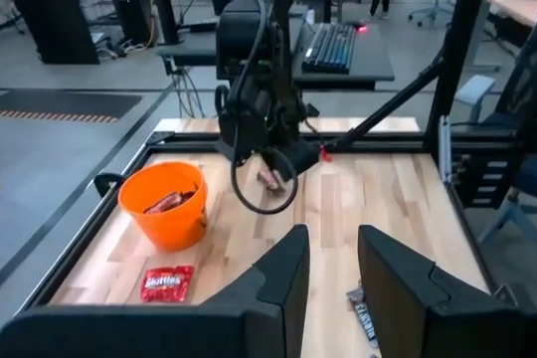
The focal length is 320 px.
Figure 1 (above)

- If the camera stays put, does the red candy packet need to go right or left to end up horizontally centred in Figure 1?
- right
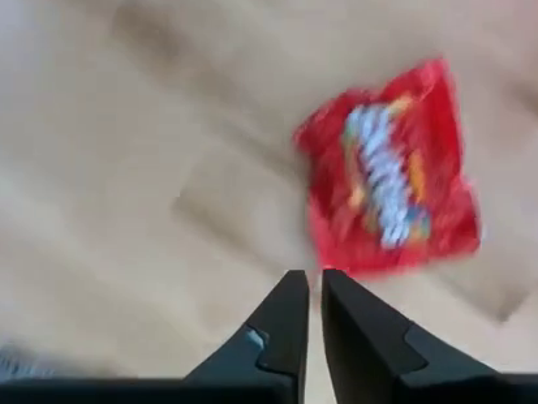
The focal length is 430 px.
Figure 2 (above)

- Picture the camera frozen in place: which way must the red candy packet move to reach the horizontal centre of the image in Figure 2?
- left
